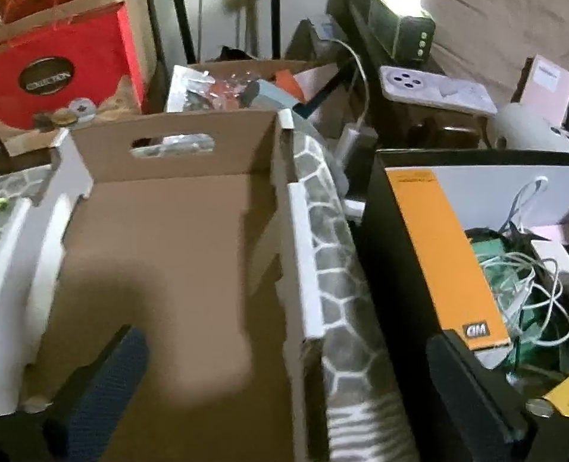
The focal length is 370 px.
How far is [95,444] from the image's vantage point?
70 mm

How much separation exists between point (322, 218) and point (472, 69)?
647 millimetres

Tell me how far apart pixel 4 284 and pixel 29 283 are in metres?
0.03

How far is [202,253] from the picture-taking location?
24.5 cm

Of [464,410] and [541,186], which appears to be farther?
[541,186]

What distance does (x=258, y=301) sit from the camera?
0.726 feet

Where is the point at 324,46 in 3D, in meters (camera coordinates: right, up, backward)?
(0.090, 0.426, -0.767)

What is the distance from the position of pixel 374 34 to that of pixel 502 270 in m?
0.47

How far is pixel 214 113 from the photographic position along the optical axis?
25.7 centimetres

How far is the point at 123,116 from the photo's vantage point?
0.63 meters

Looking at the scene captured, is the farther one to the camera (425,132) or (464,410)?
(425,132)

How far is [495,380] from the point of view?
73 millimetres

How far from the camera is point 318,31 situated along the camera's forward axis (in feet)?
2.63

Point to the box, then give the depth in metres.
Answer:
(174, 283), 0.229 metres

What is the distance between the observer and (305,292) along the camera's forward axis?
0.16 meters

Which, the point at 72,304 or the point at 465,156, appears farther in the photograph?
the point at 465,156

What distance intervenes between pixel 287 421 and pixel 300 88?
0.64 meters

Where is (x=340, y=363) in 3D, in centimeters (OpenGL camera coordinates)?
(3.2, -7.7, -20.0)
